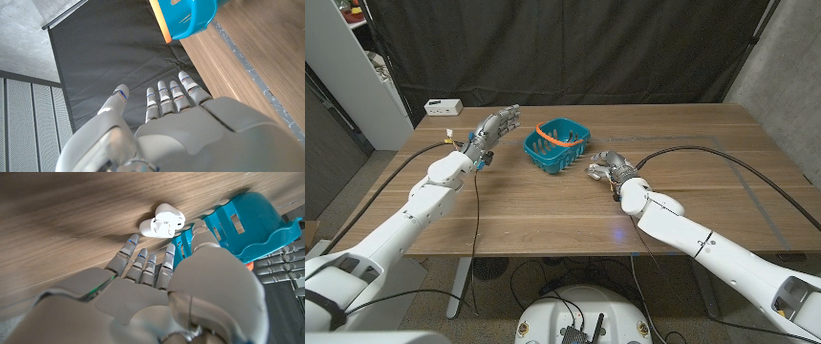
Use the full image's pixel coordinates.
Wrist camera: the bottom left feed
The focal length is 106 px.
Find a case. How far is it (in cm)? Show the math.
Position in the image: (162, 221)
Edge pixels: (155, 216), (174, 235)
Span in the image = √((174 − 155)² + (235 − 216)²) = 27 px
Real span ≈ 3.5 cm
Distance from the camera = focal length × real span ÷ span in the image = 106 × 3.5 ÷ 27 = 13.7 cm
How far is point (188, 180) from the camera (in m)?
0.114
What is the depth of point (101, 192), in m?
0.091
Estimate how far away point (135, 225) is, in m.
0.156
